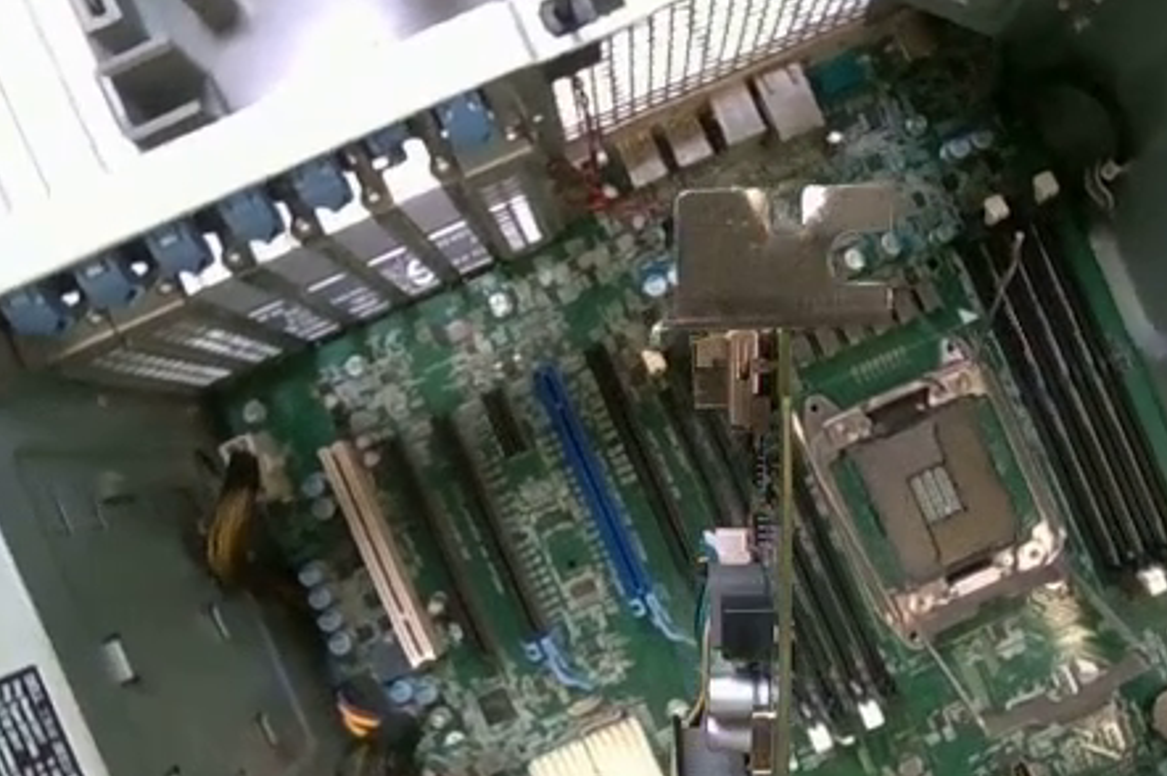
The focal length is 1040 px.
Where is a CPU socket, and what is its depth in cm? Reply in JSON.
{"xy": [925, 471], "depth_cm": 38.7}
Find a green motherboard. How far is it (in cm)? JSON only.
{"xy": [996, 735], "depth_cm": 38.4}
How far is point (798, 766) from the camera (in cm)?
38.4
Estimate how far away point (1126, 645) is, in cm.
38.5
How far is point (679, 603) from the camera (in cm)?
38.4
